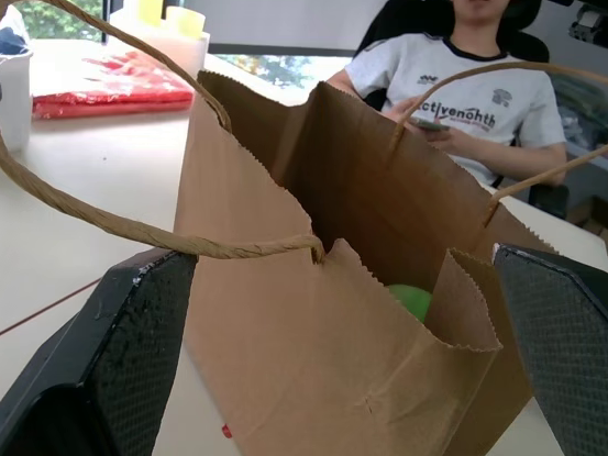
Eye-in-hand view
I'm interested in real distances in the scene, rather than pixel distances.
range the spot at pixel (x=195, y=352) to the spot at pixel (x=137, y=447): 19.8 cm
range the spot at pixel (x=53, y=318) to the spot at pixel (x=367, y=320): 21.6 cm
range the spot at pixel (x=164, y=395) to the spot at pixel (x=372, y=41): 122.9 cm
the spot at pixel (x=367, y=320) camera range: 14.1 cm
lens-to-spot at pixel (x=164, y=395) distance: 7.8 cm
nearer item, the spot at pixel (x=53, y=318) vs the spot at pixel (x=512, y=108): The spot at pixel (x=53, y=318)
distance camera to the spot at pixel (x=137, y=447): 6.8 cm
